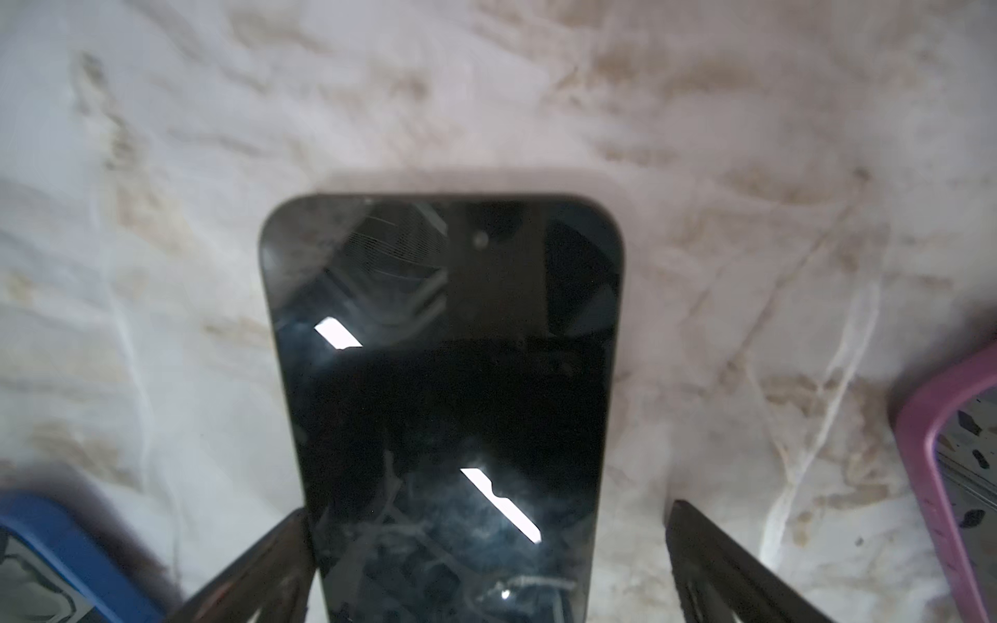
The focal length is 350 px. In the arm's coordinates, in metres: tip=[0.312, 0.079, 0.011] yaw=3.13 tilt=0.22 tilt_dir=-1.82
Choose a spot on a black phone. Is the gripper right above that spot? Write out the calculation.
Black phone: pixel (479, 546)
Spot straight below the gripper: (492, 522)
Error right in the image ≈ -0.004 m
Error up in the image ≈ -0.002 m
Image right, in the arm's axes = (cos(yaw), sin(yaw)) = (cos(3.13), sin(3.13)) = (-1.000, 0.012)
Image up, in the arm's axes = (-sin(yaw), cos(yaw)) = (-0.012, -1.000)
Move = error right × image right + error up × image up = -0.004 × (-1.000, 0.012) + (-0.002) × (-0.012, -1.000) = (0.004, 0.002) m
New position = tip + move = (0.312, 0.079) + (0.004, 0.002) = (0.316, 0.081) m
Distance to move = √(0.004² + 0.002²) = 0.004 m
Lined up (within 0.02 m)? 0.004 < 0.02, so yes
